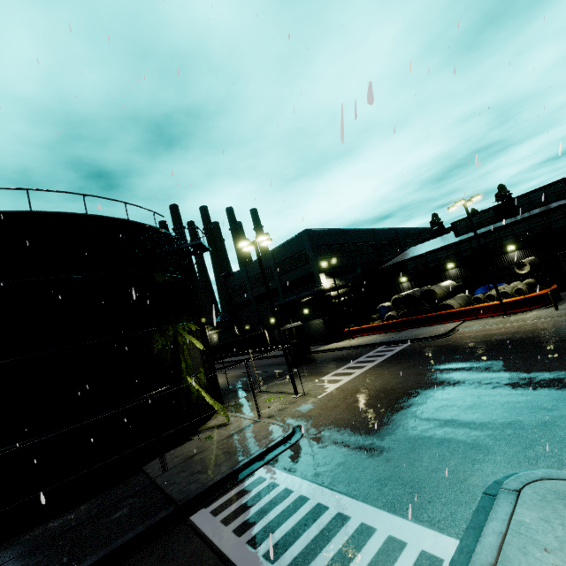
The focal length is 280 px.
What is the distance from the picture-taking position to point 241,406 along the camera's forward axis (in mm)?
18391

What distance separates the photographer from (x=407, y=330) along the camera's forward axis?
28828 millimetres

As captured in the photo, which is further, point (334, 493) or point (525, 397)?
point (525, 397)

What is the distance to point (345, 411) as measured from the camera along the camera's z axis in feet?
42.7

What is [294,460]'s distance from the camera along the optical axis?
9.95 m

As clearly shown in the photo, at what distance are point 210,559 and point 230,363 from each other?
41.2 metres

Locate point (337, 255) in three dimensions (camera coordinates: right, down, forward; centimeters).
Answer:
(774, -396, 4025)

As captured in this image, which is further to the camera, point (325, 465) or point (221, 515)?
point (325, 465)

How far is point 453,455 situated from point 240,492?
640 centimetres

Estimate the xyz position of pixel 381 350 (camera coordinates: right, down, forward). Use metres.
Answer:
(8.33, 5.72, 23.91)

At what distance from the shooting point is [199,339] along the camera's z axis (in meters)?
18.8

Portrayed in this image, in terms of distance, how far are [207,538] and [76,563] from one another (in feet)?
13.3

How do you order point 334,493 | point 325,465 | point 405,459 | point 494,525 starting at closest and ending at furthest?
point 494,525 < point 334,493 < point 405,459 < point 325,465

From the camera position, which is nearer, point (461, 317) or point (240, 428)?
point (240, 428)

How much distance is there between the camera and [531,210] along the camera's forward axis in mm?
29766

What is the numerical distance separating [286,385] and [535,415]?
14566mm

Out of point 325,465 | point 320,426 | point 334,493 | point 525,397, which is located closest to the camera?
point 334,493

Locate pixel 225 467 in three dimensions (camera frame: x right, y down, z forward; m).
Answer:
(-2.07, 6.70, 10.28)

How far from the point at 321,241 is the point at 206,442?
29.9 meters

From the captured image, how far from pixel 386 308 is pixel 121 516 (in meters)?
33.2

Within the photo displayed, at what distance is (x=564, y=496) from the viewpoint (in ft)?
17.4

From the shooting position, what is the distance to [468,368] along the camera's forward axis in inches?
555

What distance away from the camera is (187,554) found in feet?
22.7
